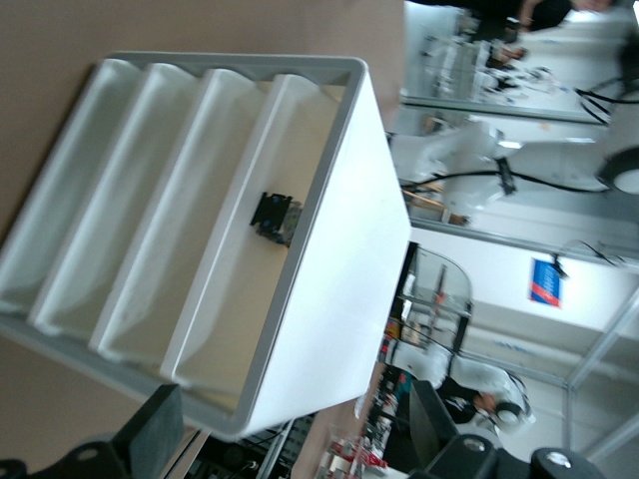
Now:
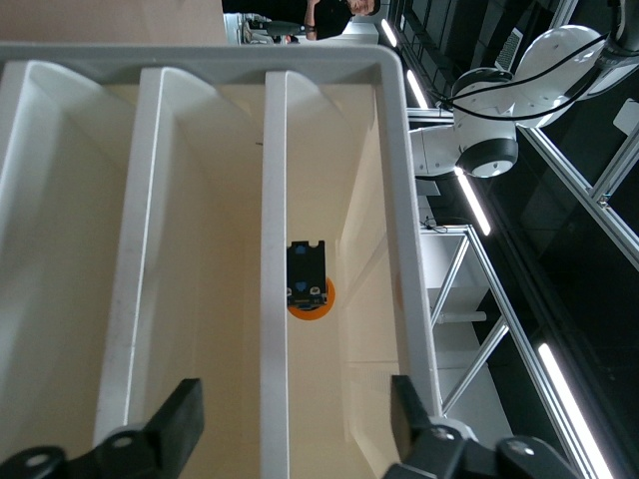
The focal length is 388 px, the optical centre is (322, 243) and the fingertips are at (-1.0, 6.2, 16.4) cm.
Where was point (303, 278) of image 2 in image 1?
[269, 218]
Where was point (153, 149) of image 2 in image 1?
[200, 118]
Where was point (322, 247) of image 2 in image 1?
[288, 201]
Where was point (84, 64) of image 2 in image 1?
[191, 65]
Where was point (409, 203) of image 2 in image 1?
[326, 173]
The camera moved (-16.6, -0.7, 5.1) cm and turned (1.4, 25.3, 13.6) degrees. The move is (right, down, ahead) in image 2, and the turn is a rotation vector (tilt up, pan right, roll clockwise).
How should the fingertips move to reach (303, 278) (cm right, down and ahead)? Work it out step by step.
Same point in image 1: (269, 218)
Lens distortion: small
Without the rotation = (269, 218) rotated by (-1.4, -25.3, -13.6) degrees = (67, 263)
Disparity in x = 67 - 303 = -236 px
Pixels from centre = 67 - 322 = -255 px
Depth = (focal length * move right - pixels from centre * move ahead) / disparity = (388 * (-16.6) - (-255) * 5.1) / (-236) = (-6440.8 - (-1300.5)) / (-236) = -5140.3 / (-236) = 21.8 cm
Right of the camera = (x - centre x) * depth / focal length = (303 - 322) * 21.8 / 388 = -1.1 cm
Down from the camera = (y - centre y) * depth / focal length = (278 - 243) * 21.8 / 388 = 2.0 cm
Offset = (right, down, depth) - fingertips = (-1.1, 2.0, 21.8) - (-1.0, 6.2, 16.4) = (-0.1, -4.2, 5.4) cm
Between the fingers? no
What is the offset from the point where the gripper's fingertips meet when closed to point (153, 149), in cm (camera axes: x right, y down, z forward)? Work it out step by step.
Same point in image 1: (200, 118)
Lens distortion: small
Without the rotation = (200, 118) rotated by (-1.4, -25.3, -13.6) degrees = (-71, 157)
Disparity in x = -71 - 153 = -224 px
Pixels from centre = -71 - 322 = -393 px
Depth = (focal length * move right - pixels from centre * move ahead) / disparity = (388 * (-16.6) - (-393) * 5.1) / (-224) = (-6440.8 - (-2004.3)) / (-224) = -4436.5 / (-224) = 19.8 cm
Right of the camera = (x - centre x) * depth / focal length = (153 - 322) * 19.8 / 388 = -8.6 cm
Down from the camera = (y - centre y) * depth / focal length = (149 - 243) * 19.8 / 388 = -4.8 cm
Offset = (right, down, depth) - fingertips = (-8.6, -4.8, 19.8) - (-1.0, 6.2, 16.4) = (-7.6, -11.0, 3.4) cm
Between the fingers? no
